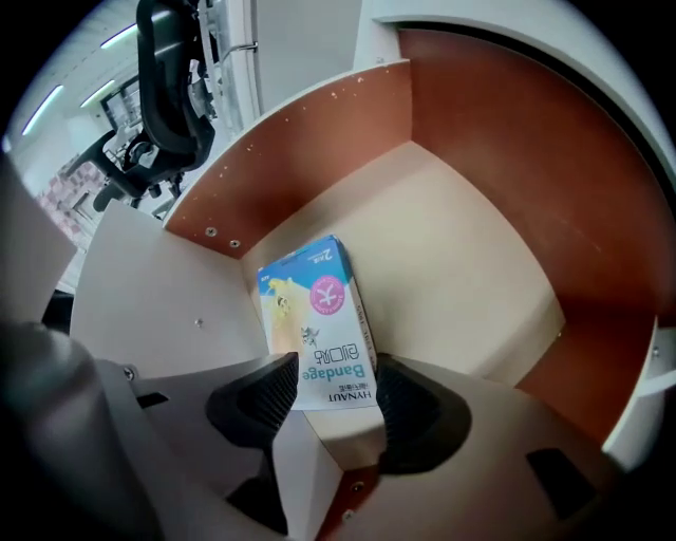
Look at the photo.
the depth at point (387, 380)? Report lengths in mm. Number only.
69
